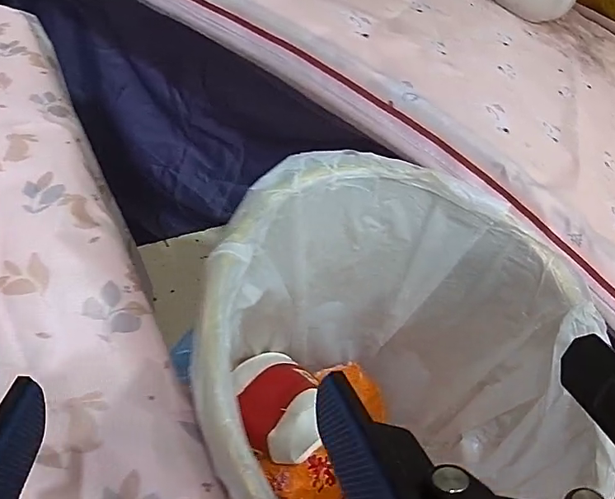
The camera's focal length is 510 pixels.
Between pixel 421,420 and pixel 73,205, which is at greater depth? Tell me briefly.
My answer is pixel 421,420.
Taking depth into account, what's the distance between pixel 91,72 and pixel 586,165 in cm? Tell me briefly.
roughly 64.5 centimeters
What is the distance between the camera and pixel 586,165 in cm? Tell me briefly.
Estimated at 37.0 centimeters.
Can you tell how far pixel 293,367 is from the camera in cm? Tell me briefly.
It's about 37.7 centimeters away.
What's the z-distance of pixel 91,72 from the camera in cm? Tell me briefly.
Close to 66.0 centimeters.
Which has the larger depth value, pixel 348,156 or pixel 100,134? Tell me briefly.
That would be pixel 100,134.
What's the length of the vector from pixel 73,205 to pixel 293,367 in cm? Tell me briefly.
About 21.3 centimeters.
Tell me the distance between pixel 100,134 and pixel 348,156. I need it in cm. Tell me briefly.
Estimated: 56.4 centimeters.
